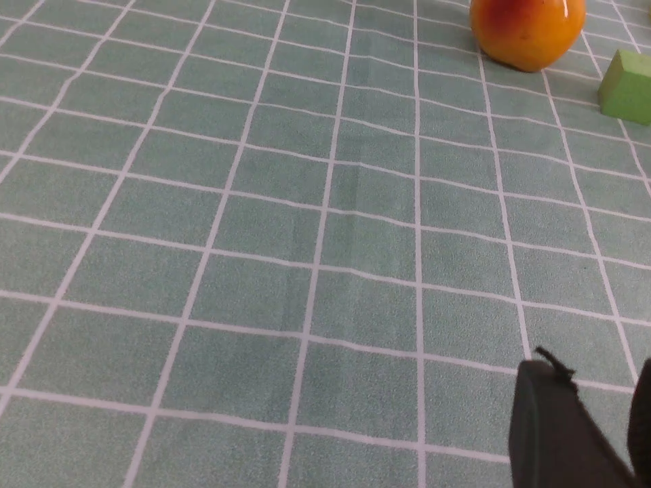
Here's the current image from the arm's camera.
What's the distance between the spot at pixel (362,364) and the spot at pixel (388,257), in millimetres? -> Best guess: 63 mm.
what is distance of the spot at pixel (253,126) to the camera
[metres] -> It's roughly 0.339 m from the lens.
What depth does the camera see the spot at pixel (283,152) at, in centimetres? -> Around 32.8 cm.
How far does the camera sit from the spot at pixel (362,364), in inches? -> Roughly 9.5 in.
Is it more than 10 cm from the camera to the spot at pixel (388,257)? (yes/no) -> Yes
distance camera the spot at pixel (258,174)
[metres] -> The camera is 0.312 m from the spot at pixel (258,174).
